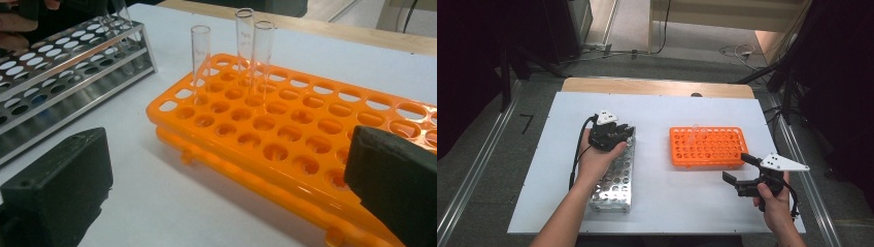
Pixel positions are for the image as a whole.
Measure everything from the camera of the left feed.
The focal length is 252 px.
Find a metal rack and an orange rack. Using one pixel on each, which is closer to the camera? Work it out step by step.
Metal rack: pixel (45, 87), depth ≈ 30.1 cm
Orange rack: pixel (312, 144), depth ≈ 18.5 cm
Comparison: 18.5 < 30.1
Answer: orange rack
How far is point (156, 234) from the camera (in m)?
0.201
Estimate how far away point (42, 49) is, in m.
0.314
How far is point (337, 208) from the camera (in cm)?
15.1
